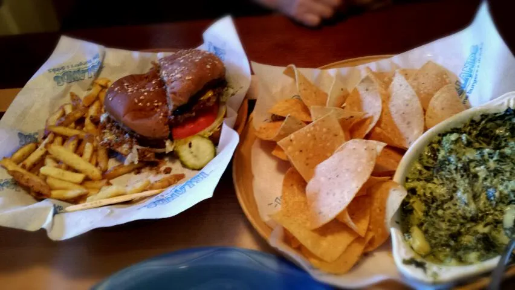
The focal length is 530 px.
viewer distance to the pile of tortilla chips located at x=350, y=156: 505 millimetres
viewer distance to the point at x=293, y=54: 722 millimetres
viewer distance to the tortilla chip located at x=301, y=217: 506 millimetres
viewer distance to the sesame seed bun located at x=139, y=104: 608 millimetres
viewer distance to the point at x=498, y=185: 478 millimetres
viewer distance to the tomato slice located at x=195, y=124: 629 millimetres
